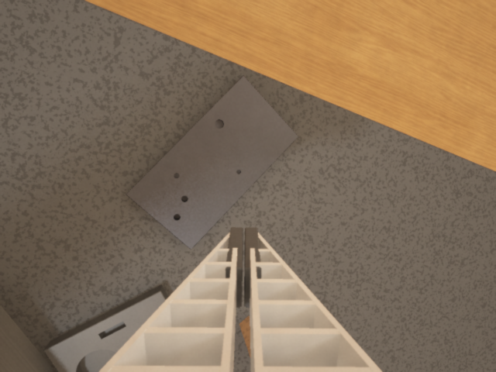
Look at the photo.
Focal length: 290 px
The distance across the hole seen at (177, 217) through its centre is 0.6 cm.
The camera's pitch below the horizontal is 75 degrees.
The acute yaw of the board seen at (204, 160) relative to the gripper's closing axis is 46 degrees.
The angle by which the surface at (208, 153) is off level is 0 degrees.
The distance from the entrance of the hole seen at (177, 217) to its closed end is 0.9 cm.
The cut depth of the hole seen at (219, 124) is 0.5 cm.
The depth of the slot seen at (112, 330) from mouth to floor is 0.6 cm.
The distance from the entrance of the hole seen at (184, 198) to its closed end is 0.8 cm.
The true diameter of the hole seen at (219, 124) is 0.8 cm.
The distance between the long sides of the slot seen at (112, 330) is 0.6 cm.
